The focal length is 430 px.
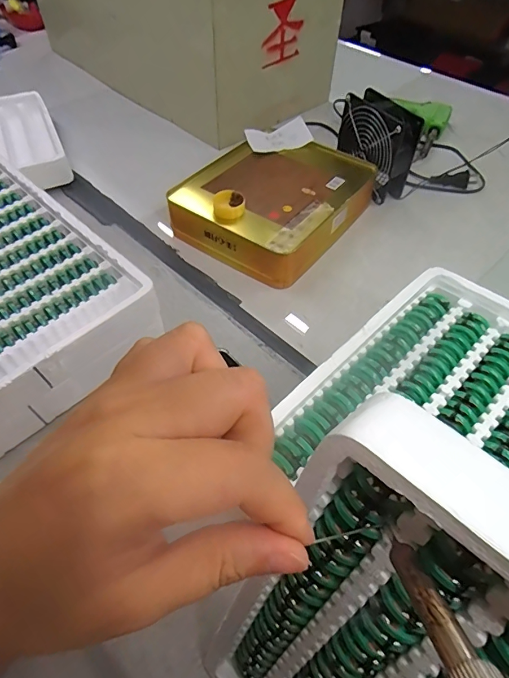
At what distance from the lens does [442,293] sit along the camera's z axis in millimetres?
366

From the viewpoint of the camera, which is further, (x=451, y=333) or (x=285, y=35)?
(x=285, y=35)

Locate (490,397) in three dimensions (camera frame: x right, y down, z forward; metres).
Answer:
(0.168, 0.042, 0.304)

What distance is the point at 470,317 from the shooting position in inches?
13.76

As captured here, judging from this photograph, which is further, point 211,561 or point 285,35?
point 285,35

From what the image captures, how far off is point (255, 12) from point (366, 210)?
33.4 cm

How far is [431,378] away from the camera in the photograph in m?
0.315

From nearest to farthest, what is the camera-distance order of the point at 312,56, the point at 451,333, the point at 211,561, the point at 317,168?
1. the point at 211,561
2. the point at 451,333
3. the point at 317,168
4. the point at 312,56

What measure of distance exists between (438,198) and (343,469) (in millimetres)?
615

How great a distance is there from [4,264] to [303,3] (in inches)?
24.08

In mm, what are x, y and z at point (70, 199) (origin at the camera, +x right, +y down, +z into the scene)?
(-275, -208, 637)

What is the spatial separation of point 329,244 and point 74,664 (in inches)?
19.62

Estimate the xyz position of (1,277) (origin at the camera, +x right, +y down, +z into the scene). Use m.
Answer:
(-0.251, -0.061, 0.425)

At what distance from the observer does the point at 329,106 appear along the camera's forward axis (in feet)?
2.797

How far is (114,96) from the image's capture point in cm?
86.5

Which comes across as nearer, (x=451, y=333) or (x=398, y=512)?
(x=398, y=512)

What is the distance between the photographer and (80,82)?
2.879 ft

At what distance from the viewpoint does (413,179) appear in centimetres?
66.9

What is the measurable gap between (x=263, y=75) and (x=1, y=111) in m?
0.451

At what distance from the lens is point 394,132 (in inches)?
21.99

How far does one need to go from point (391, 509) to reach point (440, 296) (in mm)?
255

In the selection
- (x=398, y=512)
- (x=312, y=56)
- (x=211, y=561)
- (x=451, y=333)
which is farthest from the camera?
(x=312, y=56)

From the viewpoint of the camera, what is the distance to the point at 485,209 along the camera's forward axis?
642 mm
